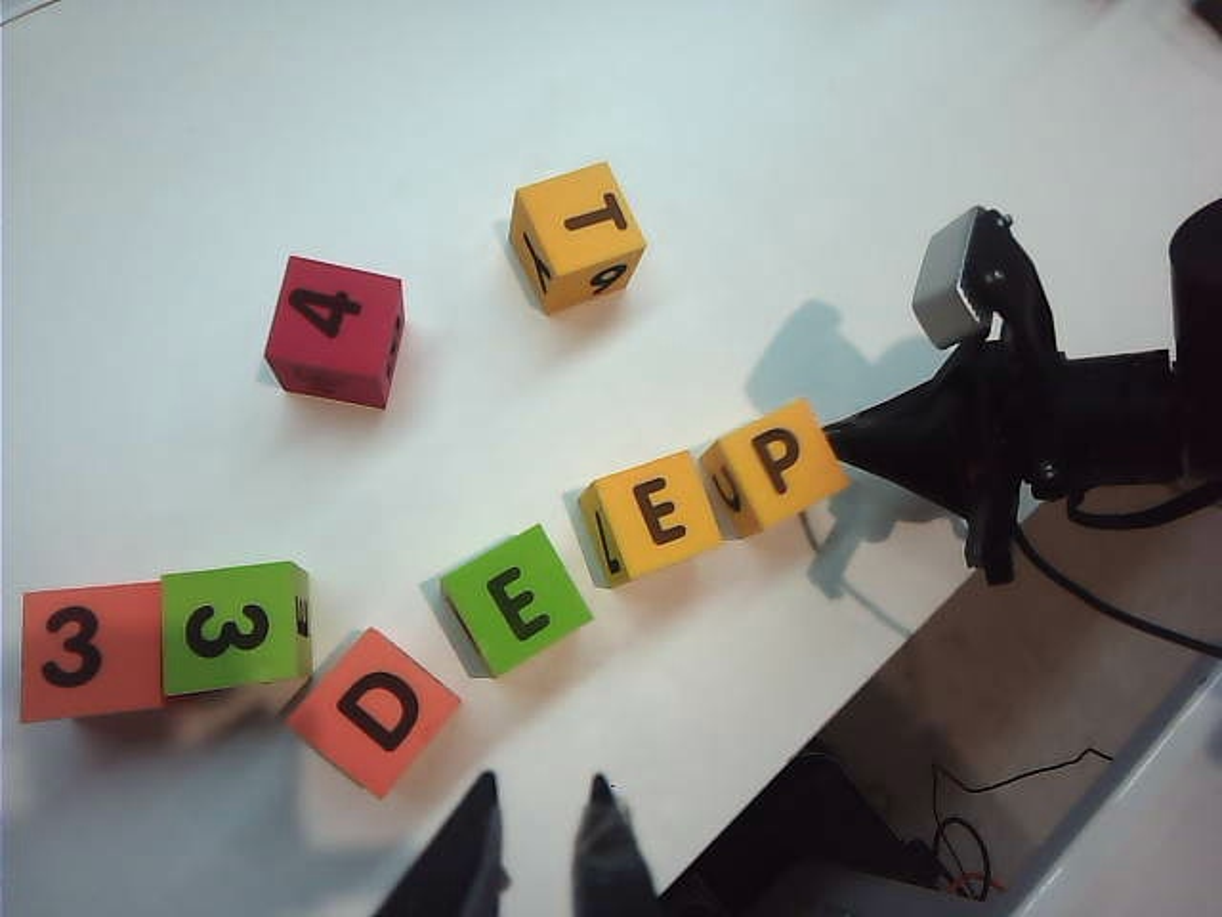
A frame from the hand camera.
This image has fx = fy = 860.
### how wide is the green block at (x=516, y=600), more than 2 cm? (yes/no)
Yes

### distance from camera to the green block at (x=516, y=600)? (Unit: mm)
Approximately 386 mm.

